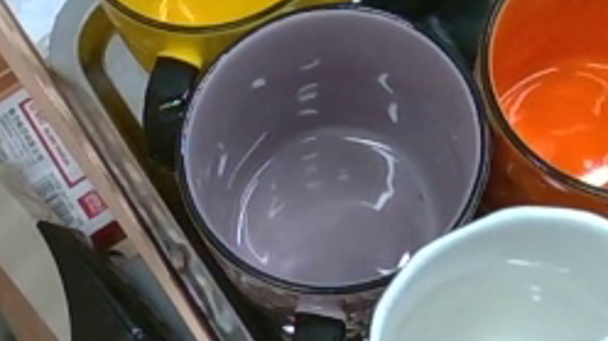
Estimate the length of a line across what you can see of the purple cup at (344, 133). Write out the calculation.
Real size ≈ 9.2 cm
Edge pixels: (244, 292), (412, 27)
Apparent size = √((412 - 244)² + (292 - 27)²) = 314 px
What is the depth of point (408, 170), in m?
0.340
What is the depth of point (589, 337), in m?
0.249
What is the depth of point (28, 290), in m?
0.319
